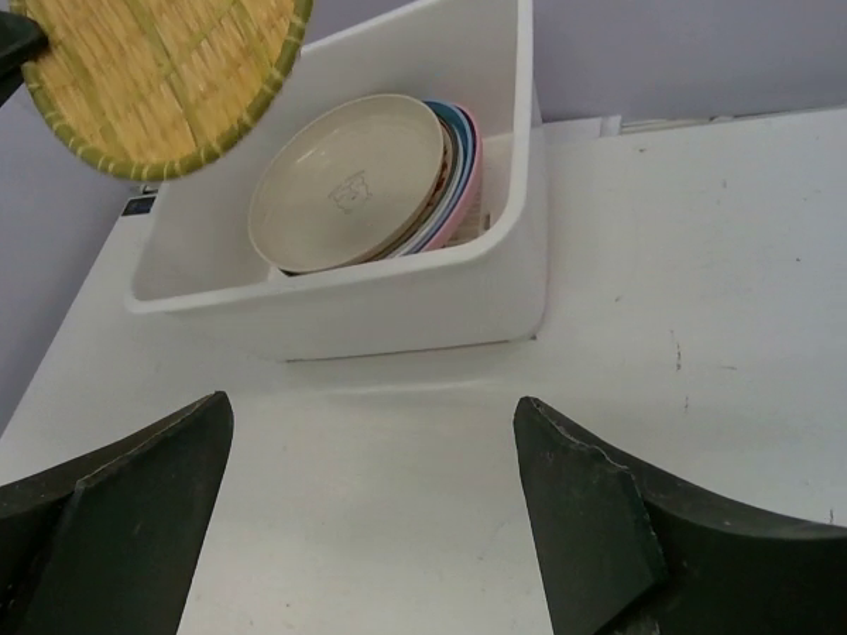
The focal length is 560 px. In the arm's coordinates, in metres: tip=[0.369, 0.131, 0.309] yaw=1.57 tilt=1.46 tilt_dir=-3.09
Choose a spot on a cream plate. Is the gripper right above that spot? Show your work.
Cream plate: pixel (349, 184)
Where the gripper would land: (574, 577)
Offset right in the image ≈ -0.127 m
Offset up in the image ≈ 0.330 m
Image right, in the arm's axes = (cos(yaw), sin(yaw)) = (cos(1.57), sin(1.57)) = (0.001, 1.000)
Image up, in the arm's axes = (-sin(yaw), cos(yaw)) = (-1.000, 0.001)
Move = offset right × image right + offset up × image up = -0.127 × (0.001, 1.000) + 0.330 × (-1.000, 0.001) = (-0.330, -0.127) m
Target = tip + move = (0.369, 0.131) + (-0.330, -0.127) = (0.039, 0.004) m
Distance to move = √((-0.330)² + (-0.127)²) = 0.354 m
Lined up (within 0.02 m)? 0.354 ≥ 0.02, so no
